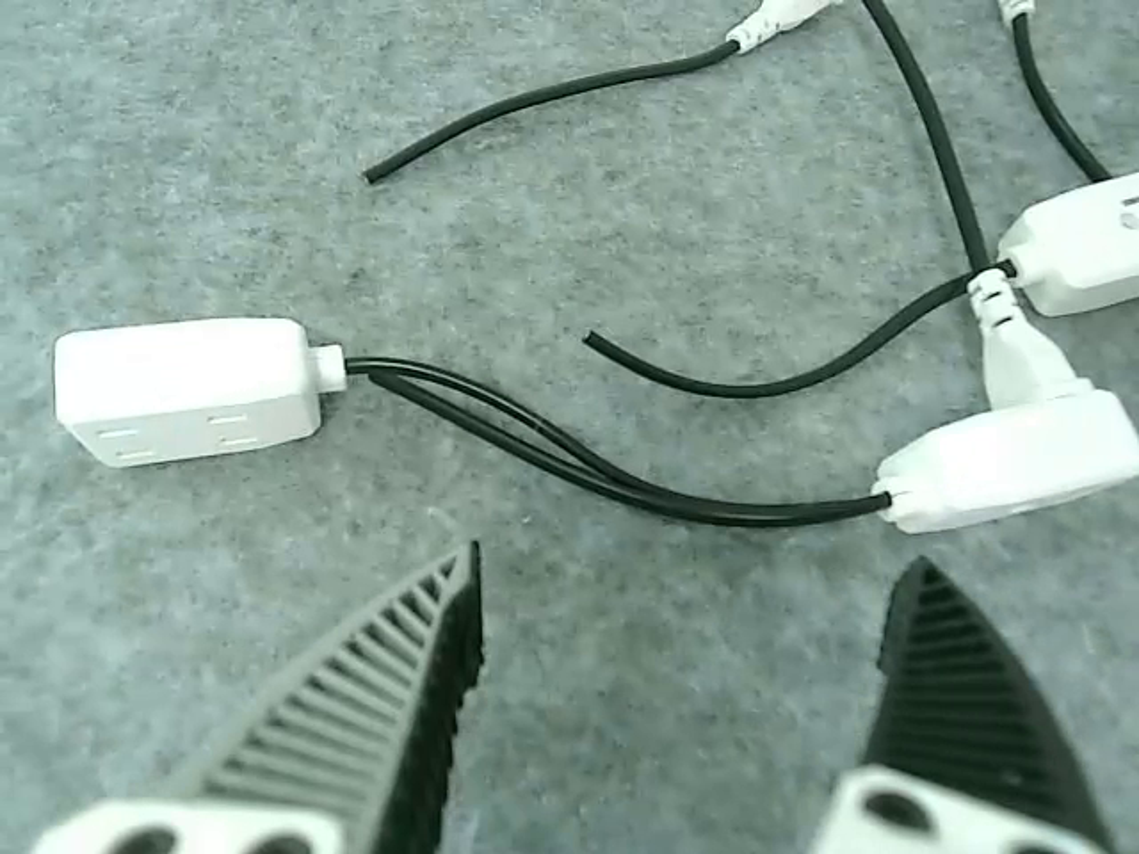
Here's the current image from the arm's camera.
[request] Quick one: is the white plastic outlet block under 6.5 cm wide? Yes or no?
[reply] Yes
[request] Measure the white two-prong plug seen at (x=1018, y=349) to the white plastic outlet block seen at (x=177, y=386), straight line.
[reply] Measured in 3D, the distance from the white two-prong plug to the white plastic outlet block is 19.4 cm.
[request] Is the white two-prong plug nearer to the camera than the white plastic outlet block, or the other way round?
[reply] Comparing the white plastic outlet block and the white two-prong plug, the smaller distance from the camera belongs to the white plastic outlet block.
